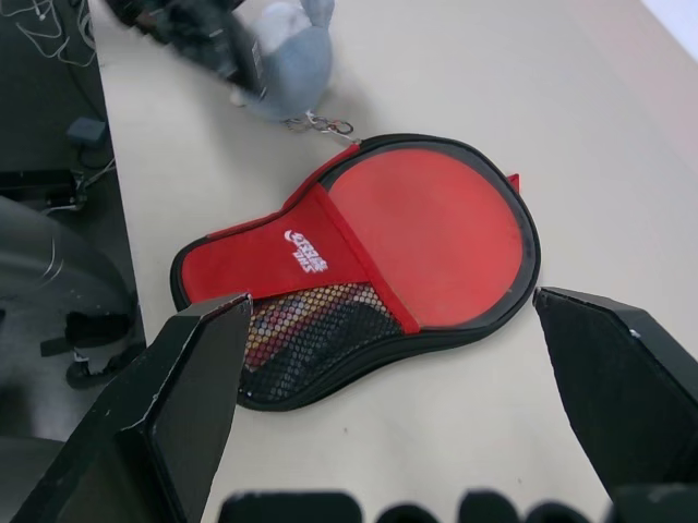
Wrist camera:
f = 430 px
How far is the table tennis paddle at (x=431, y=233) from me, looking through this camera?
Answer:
About 0.325m.
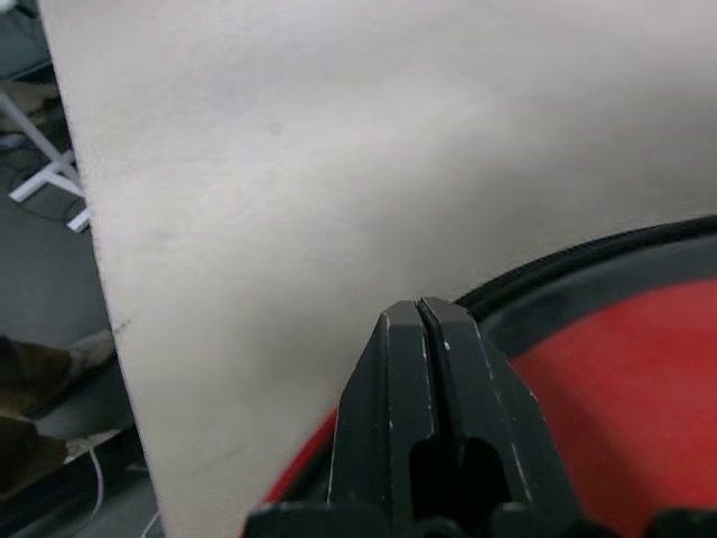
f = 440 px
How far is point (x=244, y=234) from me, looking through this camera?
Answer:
About 0.155m.
